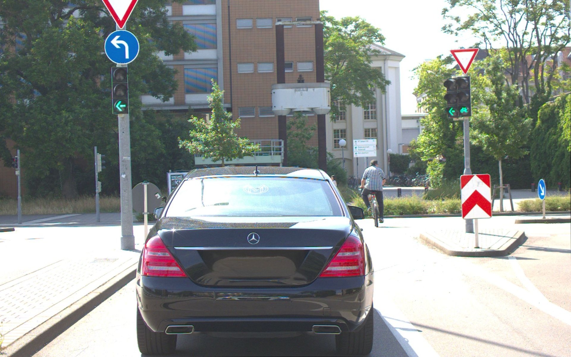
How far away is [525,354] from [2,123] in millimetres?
50128

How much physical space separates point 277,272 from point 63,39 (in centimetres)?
4927

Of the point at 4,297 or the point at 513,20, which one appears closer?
the point at 4,297

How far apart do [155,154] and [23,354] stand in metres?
51.6

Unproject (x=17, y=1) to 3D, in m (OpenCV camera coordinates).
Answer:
(-14.07, -9.11, 53.88)

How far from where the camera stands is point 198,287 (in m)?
7.11

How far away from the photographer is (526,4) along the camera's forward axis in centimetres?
7100

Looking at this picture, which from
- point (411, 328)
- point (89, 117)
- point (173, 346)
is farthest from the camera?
point (89, 117)

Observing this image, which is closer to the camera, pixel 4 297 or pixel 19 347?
pixel 19 347

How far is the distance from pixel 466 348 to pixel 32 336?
3.63 meters

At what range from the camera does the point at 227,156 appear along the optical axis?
149ft

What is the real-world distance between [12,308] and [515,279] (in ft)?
22.6

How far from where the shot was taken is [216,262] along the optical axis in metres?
6.72

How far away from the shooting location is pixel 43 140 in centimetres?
5540

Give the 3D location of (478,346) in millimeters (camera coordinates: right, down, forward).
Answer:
(1682, 1469, 8809)

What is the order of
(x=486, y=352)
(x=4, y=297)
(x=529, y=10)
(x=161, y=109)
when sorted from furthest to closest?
(x=529, y=10) > (x=161, y=109) > (x=4, y=297) > (x=486, y=352)

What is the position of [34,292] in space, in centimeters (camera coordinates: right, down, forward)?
(-280, 132, 1143)

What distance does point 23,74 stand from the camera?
56085mm

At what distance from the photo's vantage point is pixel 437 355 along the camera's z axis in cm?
829

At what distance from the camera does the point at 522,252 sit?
17979mm

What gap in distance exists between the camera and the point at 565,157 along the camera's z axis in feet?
206

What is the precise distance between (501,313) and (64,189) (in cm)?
5863

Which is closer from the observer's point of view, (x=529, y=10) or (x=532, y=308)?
(x=532, y=308)
